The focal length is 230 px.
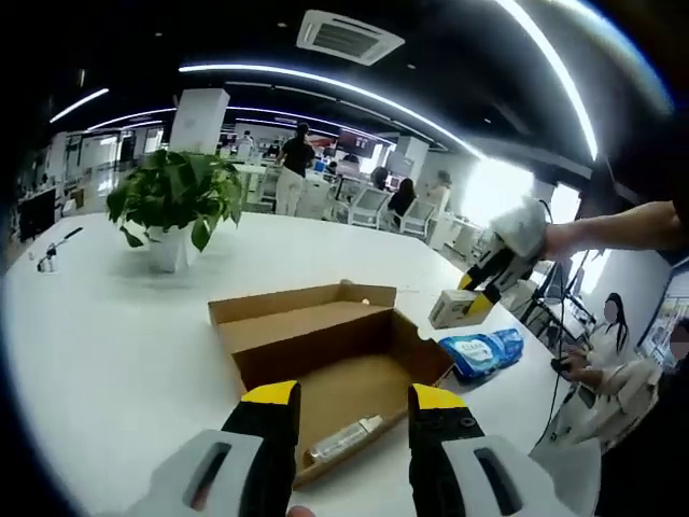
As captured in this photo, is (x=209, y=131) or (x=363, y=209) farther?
(x=209, y=131)

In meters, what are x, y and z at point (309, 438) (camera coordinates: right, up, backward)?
(-0.058, -0.203, -0.236)

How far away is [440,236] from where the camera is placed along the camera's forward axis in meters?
3.94

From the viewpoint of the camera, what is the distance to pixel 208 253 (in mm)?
547

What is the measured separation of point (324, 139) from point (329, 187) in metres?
3.63

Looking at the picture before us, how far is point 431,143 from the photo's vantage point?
16.503ft

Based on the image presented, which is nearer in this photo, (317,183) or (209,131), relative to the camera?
(317,183)

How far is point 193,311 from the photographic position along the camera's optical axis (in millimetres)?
357

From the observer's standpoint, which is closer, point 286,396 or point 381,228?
point 286,396

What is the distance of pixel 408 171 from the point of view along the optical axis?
3444mm

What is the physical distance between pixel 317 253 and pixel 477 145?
199.41 inches

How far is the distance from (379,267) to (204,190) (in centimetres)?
59.5

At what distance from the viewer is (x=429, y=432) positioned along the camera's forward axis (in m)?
0.07

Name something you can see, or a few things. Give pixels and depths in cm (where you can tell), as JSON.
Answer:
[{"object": "white printed carton", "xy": [462, 309], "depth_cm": 32.6}, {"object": "small clear bottle", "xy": [345, 438]}, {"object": "brown cardboard shoe box", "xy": [323, 346], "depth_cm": 32.8}, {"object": "potted green plant", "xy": [173, 199], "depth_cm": 28.9}, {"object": "soft blue wipes pack", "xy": [480, 349], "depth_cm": 43.9}]

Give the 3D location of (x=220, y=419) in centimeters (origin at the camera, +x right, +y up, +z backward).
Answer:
(-17.6, -18.2, -21.7)

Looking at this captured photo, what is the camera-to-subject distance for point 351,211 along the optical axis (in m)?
2.58

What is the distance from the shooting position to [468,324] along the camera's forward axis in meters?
0.35

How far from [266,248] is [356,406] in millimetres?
552
